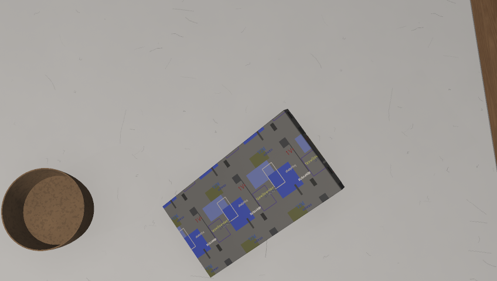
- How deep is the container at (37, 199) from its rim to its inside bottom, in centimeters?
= 4
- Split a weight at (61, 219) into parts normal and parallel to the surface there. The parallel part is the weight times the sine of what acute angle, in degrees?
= 0
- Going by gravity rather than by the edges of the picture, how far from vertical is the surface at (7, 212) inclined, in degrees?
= 2
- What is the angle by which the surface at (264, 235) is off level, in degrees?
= 31
